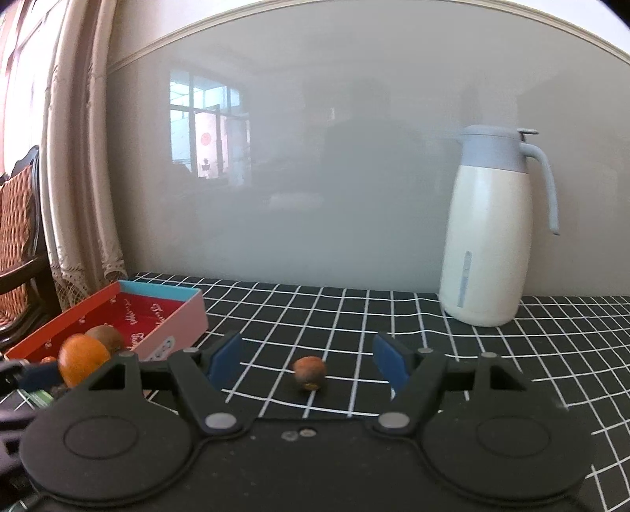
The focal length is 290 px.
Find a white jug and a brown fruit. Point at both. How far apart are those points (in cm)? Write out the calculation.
White jug: pixel (488, 233), depth ≈ 30.4 cm
Brown fruit: pixel (309, 370), depth ≈ 25.6 cm
Difference across the image ≈ 25.4 cm
Depth difference = 30.4 - 25.6 = 4.8 cm
Distance = √(difference across the image² + depth difference²) = √(25.4² + 4.8²) = 25.8 cm
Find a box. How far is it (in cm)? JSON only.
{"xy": [143, 317], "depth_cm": 38.7}
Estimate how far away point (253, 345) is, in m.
0.335
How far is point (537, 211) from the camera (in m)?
0.371
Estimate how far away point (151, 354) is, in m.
0.251
